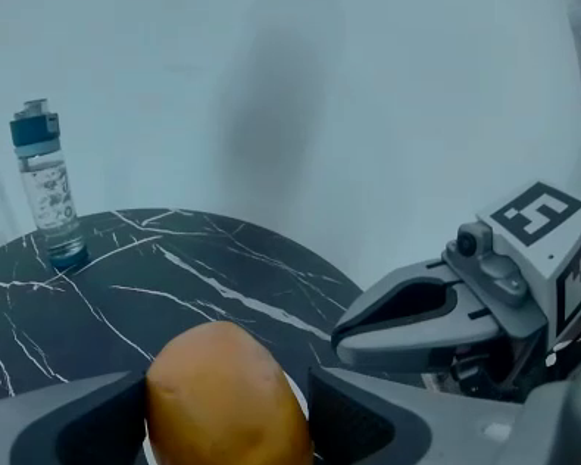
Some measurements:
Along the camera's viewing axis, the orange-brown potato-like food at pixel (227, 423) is 5 cm out.
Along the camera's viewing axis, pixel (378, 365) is 13 cm out.
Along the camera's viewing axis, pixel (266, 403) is 6 cm out.
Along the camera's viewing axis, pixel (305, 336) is 27 cm out.
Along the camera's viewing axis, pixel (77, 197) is 48 cm out.
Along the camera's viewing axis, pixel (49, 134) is 17 cm out.
